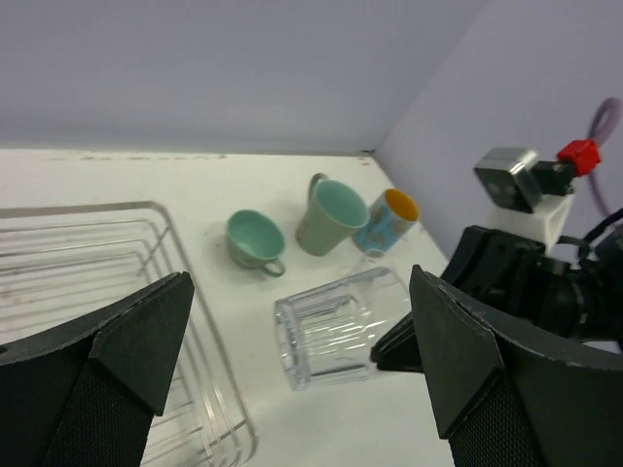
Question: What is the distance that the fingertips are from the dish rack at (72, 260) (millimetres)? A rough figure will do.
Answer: about 443 mm

